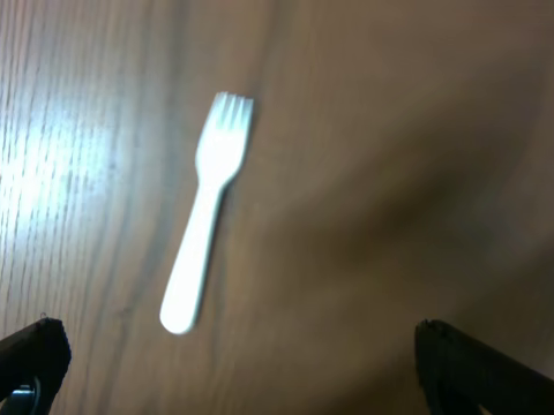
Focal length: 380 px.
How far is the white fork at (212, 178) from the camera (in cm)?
25.3
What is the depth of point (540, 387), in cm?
6.1
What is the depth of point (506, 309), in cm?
26.9
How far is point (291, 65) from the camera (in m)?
0.235
